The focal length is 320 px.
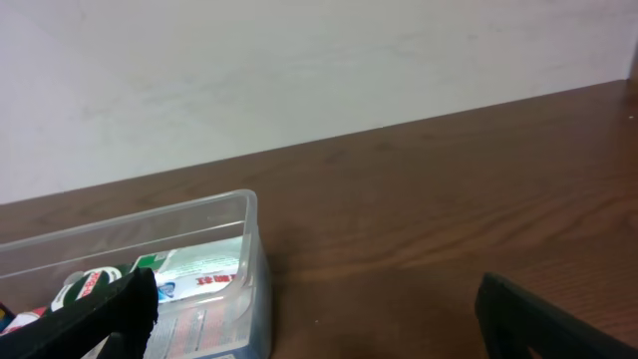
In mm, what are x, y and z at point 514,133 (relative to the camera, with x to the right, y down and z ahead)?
(304, -69, 491)

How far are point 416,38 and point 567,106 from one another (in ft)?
0.900

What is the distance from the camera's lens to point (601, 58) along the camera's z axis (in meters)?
0.553

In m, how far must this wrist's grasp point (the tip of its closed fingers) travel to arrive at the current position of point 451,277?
0.239

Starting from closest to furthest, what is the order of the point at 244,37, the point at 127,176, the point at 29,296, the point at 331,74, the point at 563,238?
the point at 563,238 → the point at 29,296 → the point at 244,37 → the point at 331,74 → the point at 127,176

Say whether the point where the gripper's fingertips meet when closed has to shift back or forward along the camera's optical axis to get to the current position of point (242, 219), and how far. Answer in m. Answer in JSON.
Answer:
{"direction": "forward", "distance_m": 0.226}

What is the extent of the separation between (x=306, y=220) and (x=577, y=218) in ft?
0.947

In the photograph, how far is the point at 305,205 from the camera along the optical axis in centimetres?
43.9

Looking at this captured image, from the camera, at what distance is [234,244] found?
300 millimetres

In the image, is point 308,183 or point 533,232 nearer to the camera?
point 533,232

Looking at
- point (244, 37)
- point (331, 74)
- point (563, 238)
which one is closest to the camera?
point (563, 238)

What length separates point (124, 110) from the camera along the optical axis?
0.577m

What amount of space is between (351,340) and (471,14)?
1.690 ft

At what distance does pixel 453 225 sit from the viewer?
1.144ft

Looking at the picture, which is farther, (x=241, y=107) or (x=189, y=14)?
(x=241, y=107)

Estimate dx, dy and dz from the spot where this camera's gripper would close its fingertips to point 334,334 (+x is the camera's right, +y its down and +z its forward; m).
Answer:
(0.016, 0.096, 0.174)

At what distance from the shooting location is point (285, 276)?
335 mm

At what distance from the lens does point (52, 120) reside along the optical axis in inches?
22.98

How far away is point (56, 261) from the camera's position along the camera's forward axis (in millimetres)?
317

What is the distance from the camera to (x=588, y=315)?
0.786 ft

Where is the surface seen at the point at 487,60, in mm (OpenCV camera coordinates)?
(293, -201, 548)

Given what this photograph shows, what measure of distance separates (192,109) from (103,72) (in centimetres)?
15.4

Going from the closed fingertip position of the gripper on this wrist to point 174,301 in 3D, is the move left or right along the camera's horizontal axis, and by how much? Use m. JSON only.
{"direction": "left", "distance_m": 0.112}

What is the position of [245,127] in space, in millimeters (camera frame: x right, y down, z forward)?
(-130, -94, 600)

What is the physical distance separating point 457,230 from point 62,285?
412 millimetres

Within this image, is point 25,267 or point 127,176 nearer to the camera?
point 25,267

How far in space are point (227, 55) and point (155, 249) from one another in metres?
0.346
